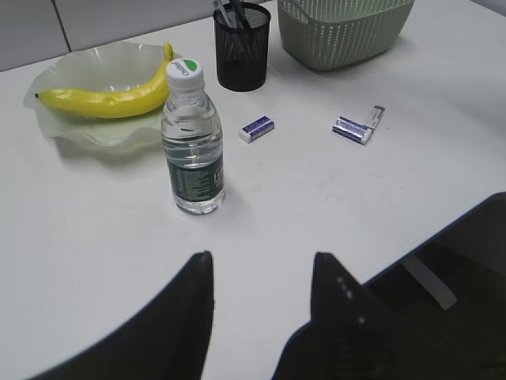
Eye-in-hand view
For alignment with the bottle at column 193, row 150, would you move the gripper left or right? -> left
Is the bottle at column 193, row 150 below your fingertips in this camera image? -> no
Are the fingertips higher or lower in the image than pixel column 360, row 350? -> higher
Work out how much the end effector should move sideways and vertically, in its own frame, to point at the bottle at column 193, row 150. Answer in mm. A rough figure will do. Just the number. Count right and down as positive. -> -61, 34
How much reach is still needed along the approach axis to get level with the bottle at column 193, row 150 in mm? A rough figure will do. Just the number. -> 250
